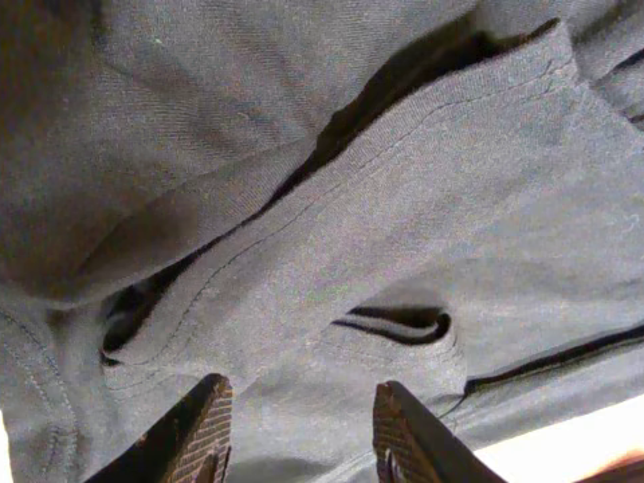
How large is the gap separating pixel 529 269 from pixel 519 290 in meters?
0.014

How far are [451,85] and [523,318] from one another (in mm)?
154

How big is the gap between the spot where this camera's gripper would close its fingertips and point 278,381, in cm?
11.2

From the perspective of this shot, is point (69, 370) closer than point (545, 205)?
Yes

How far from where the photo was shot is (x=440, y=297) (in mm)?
203

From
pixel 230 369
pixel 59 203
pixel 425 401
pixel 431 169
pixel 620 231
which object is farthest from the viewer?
pixel 425 401

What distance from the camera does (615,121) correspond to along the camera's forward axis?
169mm

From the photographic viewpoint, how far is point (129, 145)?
0.380ft

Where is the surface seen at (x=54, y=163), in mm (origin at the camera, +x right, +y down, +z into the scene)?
(-71, -21, 112)

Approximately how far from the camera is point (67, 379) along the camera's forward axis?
158mm

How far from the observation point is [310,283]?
0.169 m

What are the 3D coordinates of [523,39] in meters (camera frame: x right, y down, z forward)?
(0.063, -0.063, 0.137)

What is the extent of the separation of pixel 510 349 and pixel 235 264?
184 millimetres

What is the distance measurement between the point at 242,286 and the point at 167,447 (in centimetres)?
9.8

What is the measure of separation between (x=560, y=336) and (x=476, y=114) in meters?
0.180

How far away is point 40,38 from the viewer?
0.313 feet

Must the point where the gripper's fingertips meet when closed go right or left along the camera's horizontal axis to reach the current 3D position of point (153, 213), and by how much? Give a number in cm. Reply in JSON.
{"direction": "left", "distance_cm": 4.7}

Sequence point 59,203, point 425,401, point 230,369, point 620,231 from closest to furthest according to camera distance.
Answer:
point 59,203 < point 230,369 < point 620,231 < point 425,401

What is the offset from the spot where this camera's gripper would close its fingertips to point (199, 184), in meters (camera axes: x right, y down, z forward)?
(-0.033, -0.051, 0.034)

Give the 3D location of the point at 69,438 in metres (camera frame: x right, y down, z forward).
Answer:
(-0.106, 0.083, 0.177)

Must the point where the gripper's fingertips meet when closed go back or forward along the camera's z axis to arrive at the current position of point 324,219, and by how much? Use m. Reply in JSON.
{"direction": "forward", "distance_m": 0.057}

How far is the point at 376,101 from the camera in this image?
0.133m

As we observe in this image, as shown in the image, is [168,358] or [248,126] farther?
[168,358]

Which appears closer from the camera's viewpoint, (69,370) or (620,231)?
(69,370)

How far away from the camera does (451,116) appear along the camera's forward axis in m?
0.145

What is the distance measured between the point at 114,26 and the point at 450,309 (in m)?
0.177

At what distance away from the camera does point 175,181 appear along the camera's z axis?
12.6cm
